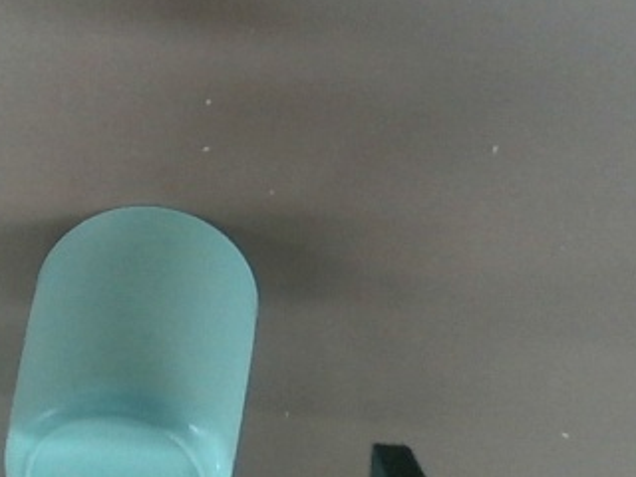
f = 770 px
the surface at <400, 54> distance from viewpoint = 228 mm
distance camera to the surface at <579, 356> = 285 mm
lens-to-surface at <370, 42> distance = 226 mm
